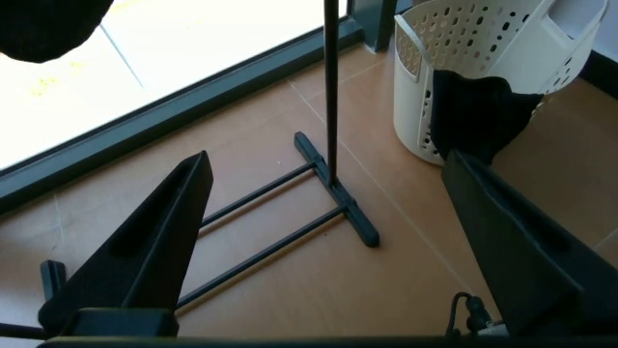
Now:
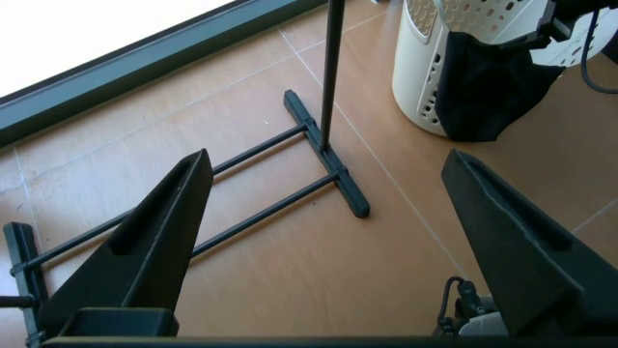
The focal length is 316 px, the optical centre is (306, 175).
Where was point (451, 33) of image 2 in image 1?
[435, 71]
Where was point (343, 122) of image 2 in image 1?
[352, 160]
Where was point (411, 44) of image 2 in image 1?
[405, 84]
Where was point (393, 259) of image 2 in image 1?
[405, 286]
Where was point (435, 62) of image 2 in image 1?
[427, 97]
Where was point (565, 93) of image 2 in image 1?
[560, 122]
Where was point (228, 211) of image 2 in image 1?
[244, 244]
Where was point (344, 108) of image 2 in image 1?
[352, 149]
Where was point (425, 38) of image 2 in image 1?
[415, 77]
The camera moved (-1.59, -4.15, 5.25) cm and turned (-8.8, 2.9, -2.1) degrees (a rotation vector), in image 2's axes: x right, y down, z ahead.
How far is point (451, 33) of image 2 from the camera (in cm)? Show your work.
In image 1: (435, 71)
Lens distortion: small
With the camera's turn undone = (435, 71) rotated by (8.8, -2.9, 2.1) degrees = (429, 22)
Shift in x = 429 - 451 = -22 px
Pixels from centre = 429 - 306 = 123 px
Depth = (focal length × move right - pixels from centre × move ahead) / shift = (316 × (-1.59) - 123 × 5.25) / (-22) = (-502.44 - 645.75) / (-22) = -1148.19 / (-22) = 52.2 cm
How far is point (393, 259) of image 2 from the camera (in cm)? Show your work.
In image 1: (405, 286)
Lens distortion: small
With the camera's turn undone = (405, 286) rotated by (8.8, -2.9, 2.1) degrees = (381, 236)
Shift in y = 236 - 259 = -23 px
Pixels from centre = 236 - 175 = 61 px
Depth = (focal length × move down - pixels from centre × move ahead) / shift = (316 × (-4.15) - 61 × 5.25) / (-23) = (-1311.4 - 320.25) / (-23) = -1631.65 / (-23) = 70.9 cm
